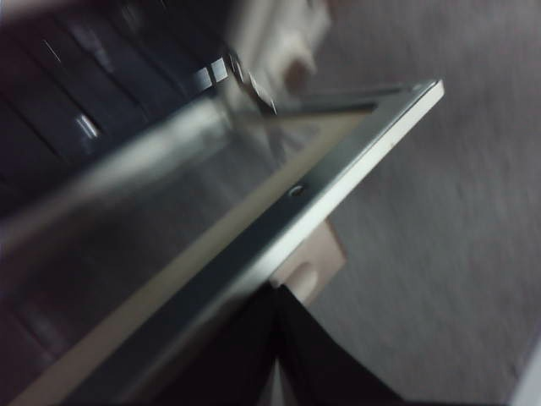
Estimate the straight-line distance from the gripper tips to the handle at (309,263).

Estimated at 17 mm.

